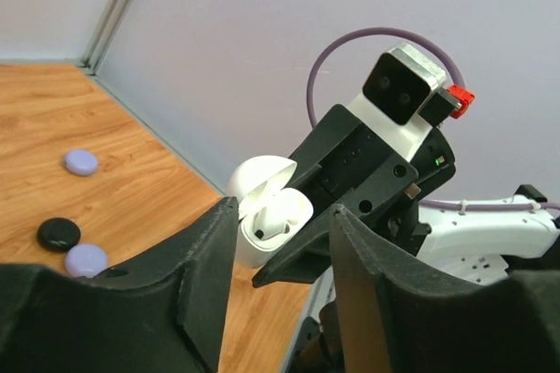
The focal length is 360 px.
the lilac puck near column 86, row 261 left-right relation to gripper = Left.
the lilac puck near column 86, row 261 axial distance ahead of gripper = 10.5 centimetres.
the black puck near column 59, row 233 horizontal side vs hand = Left.
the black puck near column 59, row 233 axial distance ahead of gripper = 13.4 centimetres.
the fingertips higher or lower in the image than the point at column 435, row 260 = Higher.
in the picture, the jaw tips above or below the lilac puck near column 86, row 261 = Above.
